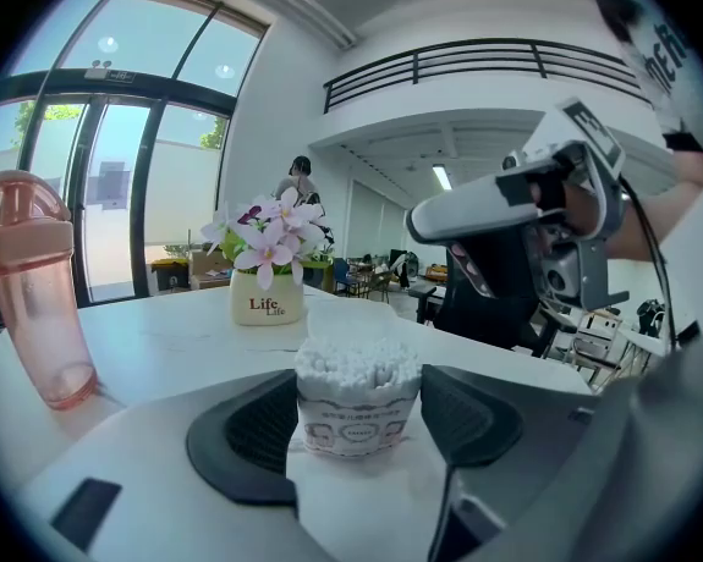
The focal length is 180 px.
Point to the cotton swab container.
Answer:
(355, 403)

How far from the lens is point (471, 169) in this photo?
2620mm

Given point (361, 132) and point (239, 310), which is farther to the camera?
point (361, 132)

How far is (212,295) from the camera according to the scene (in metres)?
0.330

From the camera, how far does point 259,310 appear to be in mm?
249

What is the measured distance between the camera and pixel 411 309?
120.14 inches

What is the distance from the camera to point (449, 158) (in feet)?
7.251

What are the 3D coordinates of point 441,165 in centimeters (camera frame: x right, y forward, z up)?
(134.2, 233.2, 174.5)

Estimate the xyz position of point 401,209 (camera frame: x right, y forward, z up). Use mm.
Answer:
(1448, 5071, 2094)

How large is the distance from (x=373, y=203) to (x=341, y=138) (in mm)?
2054

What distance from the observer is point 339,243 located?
3.356 m

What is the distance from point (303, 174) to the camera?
1534 mm

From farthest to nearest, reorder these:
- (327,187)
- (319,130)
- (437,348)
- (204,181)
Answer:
(327,187)
(319,130)
(204,181)
(437,348)

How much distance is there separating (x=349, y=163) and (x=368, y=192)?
93.2 cm

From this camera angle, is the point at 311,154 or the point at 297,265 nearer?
the point at 297,265

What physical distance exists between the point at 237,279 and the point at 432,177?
4.220m

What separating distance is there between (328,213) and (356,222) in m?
0.929

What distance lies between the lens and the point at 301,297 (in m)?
0.288
